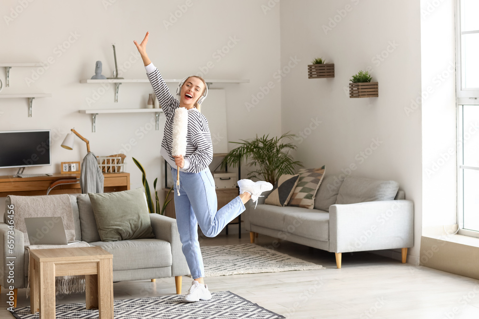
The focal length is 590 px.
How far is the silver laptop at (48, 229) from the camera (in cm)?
390.2
